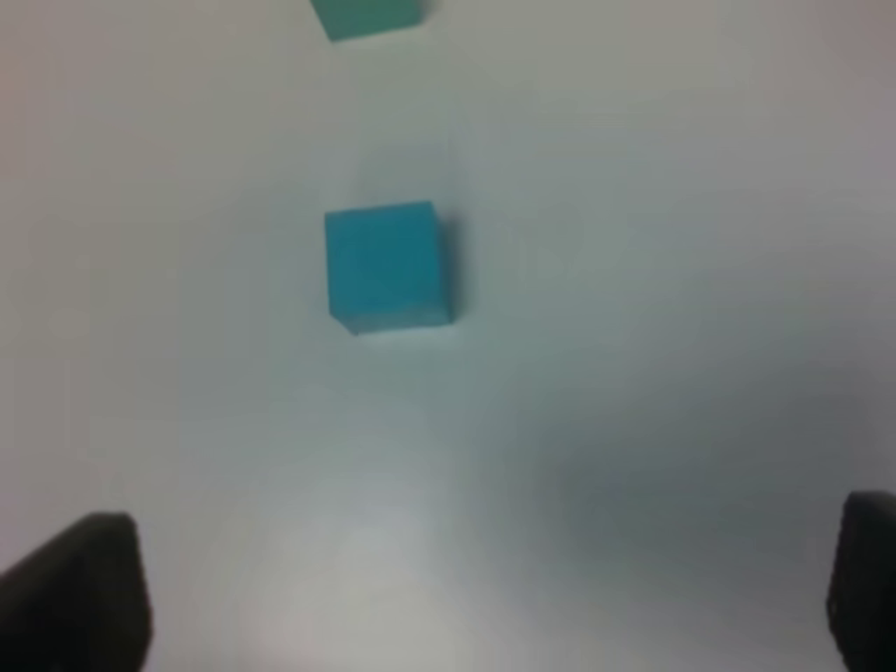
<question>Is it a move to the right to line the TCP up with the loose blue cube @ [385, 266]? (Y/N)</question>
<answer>N</answer>
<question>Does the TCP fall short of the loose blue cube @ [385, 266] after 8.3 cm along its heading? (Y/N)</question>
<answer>Y</answer>
